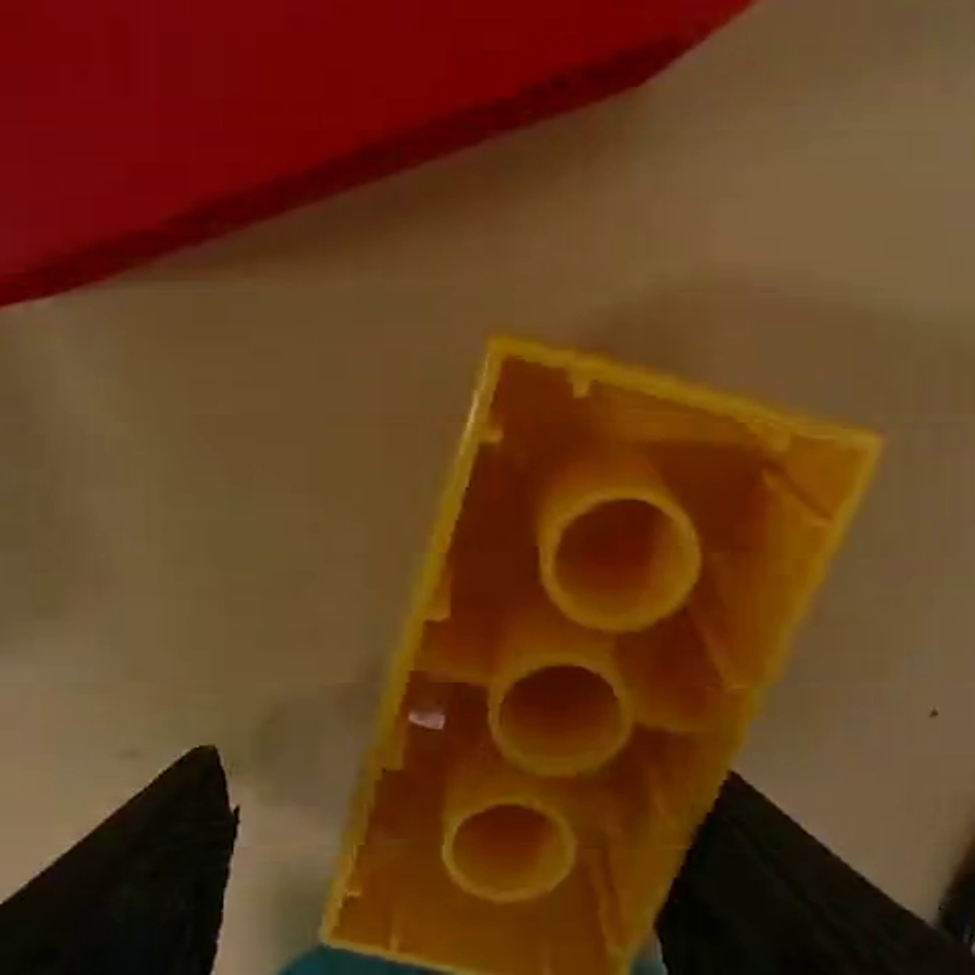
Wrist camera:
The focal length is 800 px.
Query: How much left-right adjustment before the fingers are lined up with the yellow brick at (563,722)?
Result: Right: 0.012 meters
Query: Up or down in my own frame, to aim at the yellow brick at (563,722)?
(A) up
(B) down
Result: (A)
